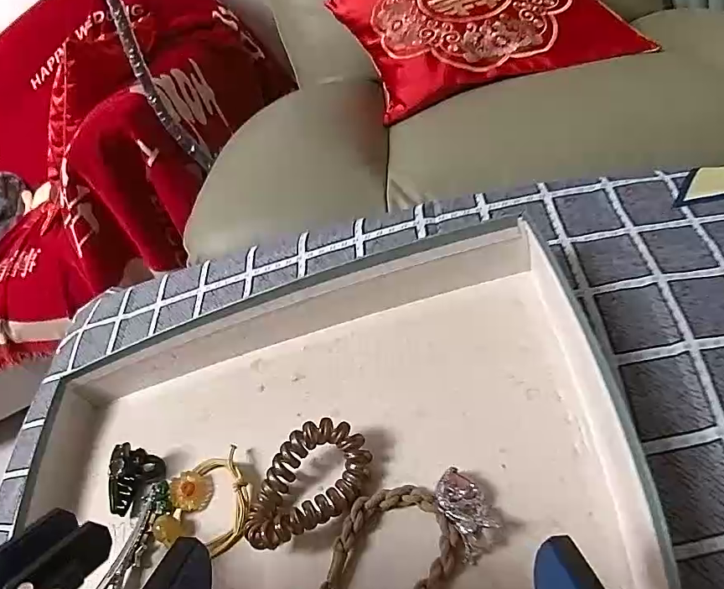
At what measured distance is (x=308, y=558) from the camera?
18.0cm

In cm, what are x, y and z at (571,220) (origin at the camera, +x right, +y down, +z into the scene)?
(11.7, -4.6, 27.4)

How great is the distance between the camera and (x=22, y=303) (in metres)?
0.881

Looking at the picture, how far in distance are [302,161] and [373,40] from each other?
0.317 metres

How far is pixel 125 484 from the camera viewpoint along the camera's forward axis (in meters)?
0.228

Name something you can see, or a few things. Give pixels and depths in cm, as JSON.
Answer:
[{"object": "pink-and-silver crystal ornament", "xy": [465, 502], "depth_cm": 17.0}, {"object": "cream tray", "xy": [302, 359], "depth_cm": 26.2}, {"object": "pale green armchair", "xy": [637, 116], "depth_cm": 49.4}, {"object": "red cushion", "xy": [486, 19], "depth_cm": 66.3}]

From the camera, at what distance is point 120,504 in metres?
0.223

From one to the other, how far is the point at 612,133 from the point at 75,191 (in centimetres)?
74.6

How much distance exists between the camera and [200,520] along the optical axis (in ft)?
0.689

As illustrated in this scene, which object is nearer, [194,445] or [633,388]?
[633,388]

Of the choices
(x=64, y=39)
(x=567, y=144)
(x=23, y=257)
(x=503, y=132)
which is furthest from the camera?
(x=64, y=39)

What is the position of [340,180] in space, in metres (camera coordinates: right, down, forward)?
(-0.023, -0.125, 0.558)

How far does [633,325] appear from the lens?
8.24 inches

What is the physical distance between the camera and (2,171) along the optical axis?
49.47 inches

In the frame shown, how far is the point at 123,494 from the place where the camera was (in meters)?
0.227

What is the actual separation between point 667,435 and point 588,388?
0.123 feet

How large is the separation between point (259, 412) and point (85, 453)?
0.426ft

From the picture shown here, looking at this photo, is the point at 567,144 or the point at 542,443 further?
the point at 567,144
